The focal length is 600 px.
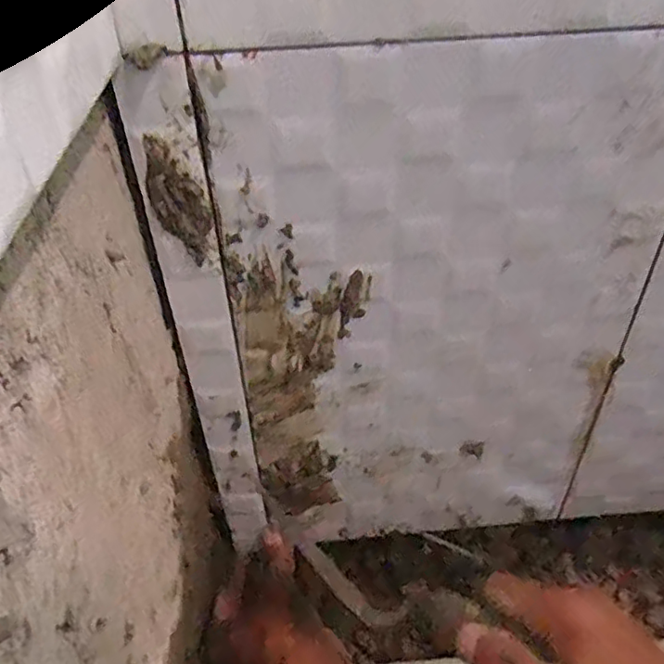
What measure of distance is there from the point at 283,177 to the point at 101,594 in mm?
201

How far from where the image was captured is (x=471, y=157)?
299 millimetres

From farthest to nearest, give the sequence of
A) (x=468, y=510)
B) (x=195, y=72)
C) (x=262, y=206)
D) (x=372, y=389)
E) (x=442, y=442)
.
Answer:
1. (x=468, y=510)
2. (x=442, y=442)
3. (x=372, y=389)
4. (x=262, y=206)
5. (x=195, y=72)

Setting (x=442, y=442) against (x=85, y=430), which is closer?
(x=85, y=430)

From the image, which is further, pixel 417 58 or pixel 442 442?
pixel 442 442

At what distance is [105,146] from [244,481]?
0.877 ft

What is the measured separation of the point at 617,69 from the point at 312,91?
0.141 meters

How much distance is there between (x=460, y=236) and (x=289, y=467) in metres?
0.219

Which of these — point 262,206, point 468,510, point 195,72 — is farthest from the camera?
point 468,510

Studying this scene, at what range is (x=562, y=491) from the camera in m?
0.498

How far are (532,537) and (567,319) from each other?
0.266 metres

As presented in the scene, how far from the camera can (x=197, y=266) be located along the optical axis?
0.325m

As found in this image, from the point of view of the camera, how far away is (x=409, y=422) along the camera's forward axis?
0.422 m

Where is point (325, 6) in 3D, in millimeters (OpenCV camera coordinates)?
(-3, -138, 252)

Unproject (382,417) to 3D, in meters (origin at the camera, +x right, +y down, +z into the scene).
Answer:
(0.035, 0.060, 0.419)

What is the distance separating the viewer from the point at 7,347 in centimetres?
16.5

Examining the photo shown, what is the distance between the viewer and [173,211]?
11.86 inches

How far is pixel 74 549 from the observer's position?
0.658 feet

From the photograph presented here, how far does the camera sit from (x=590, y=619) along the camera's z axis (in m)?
0.307

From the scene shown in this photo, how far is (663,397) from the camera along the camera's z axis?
43.8 centimetres

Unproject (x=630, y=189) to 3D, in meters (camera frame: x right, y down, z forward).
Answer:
(0.160, -0.076, 0.321)

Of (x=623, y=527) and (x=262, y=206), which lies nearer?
(x=262, y=206)

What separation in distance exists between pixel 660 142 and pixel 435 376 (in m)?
0.183
